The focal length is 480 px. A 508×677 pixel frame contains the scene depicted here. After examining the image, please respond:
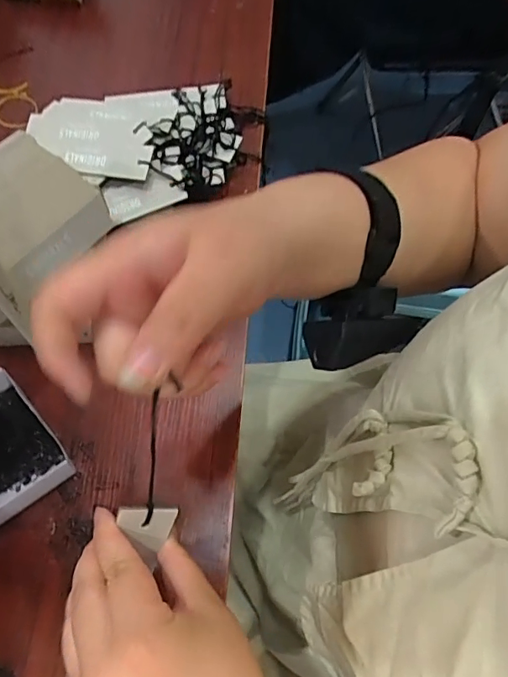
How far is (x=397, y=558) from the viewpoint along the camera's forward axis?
211 millimetres

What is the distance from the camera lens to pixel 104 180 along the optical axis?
0.479 metres

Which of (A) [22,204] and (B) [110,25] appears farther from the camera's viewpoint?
(B) [110,25]

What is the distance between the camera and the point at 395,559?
0.212 metres

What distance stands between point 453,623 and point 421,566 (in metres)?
0.024

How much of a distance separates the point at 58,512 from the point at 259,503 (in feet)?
0.754

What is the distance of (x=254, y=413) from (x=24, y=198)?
12.54 inches

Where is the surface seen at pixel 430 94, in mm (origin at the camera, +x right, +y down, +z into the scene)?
(409, -558, 1342)

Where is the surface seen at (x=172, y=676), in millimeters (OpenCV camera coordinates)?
(-33, 136, 168)

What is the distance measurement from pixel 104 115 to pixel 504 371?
45.4 centimetres

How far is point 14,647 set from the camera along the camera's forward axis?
299mm

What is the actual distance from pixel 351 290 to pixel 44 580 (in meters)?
0.300

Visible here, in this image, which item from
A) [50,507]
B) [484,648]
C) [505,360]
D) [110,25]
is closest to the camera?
[484,648]

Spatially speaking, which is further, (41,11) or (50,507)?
(41,11)

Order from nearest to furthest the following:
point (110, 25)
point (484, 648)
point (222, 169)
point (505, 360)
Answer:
point (484, 648) → point (505, 360) → point (222, 169) → point (110, 25)

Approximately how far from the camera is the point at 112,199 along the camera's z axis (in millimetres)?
479

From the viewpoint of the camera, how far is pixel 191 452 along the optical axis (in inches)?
14.98

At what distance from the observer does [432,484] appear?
20.7 cm

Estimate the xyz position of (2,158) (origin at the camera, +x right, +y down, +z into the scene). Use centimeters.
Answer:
(-20.2, -13.5, 39.4)

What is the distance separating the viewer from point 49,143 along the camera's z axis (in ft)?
1.627

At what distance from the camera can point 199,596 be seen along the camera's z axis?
8.49 inches

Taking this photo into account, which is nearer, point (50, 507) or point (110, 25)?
point (50, 507)

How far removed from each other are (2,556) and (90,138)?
1.286 feet
